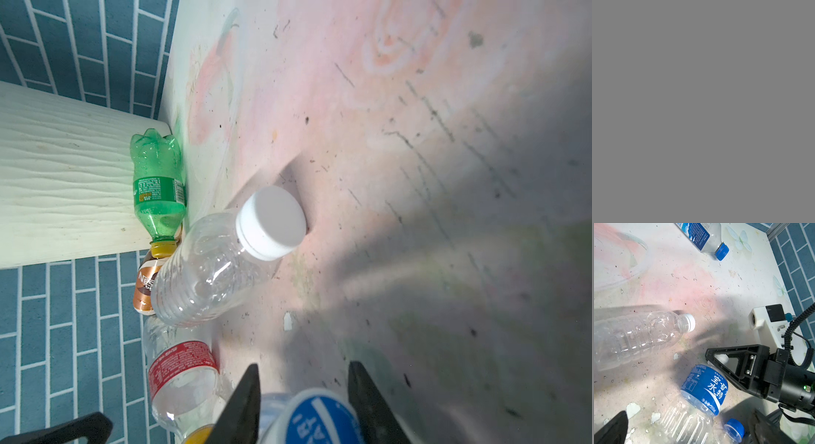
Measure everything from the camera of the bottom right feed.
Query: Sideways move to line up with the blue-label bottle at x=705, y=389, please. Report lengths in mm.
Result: Right 25 millimetres.
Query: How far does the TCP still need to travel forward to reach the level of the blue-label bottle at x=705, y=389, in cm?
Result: Approximately 6.4 centimetres.
